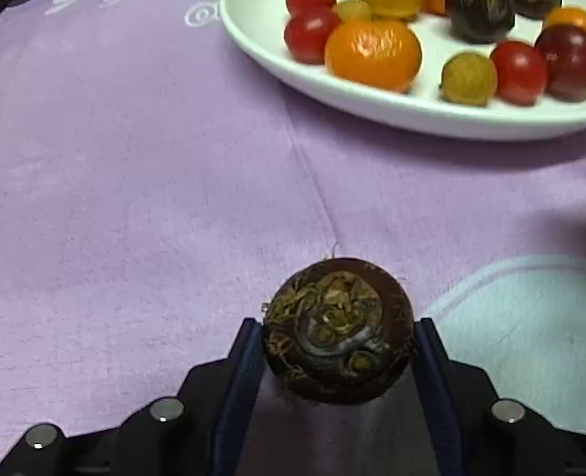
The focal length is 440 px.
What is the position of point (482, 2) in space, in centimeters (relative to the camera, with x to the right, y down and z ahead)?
(10.0, -12.7, 19.3)

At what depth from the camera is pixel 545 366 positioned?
0.118 metres

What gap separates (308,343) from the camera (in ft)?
0.348

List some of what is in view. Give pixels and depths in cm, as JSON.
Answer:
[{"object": "purple tabletop", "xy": [89, 207], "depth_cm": 16.7}]

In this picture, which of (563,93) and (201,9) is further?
(201,9)

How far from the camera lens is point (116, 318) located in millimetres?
138

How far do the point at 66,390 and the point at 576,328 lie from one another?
17.3cm

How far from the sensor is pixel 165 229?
0.158 meters

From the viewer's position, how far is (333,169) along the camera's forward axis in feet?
0.559

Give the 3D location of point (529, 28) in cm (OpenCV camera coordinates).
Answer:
(15.1, -13.6, 22.8)

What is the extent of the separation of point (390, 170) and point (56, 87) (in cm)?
20.0

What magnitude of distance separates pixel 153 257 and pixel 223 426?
0.090 meters

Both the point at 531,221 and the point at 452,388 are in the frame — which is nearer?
the point at 452,388

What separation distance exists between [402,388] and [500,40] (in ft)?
0.663

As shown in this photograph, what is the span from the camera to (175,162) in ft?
0.585

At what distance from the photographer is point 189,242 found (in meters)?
0.154

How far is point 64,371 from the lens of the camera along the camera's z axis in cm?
12.7

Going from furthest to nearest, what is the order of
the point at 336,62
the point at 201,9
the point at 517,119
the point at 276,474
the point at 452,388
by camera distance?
1. the point at 201,9
2. the point at 336,62
3. the point at 517,119
4. the point at 276,474
5. the point at 452,388
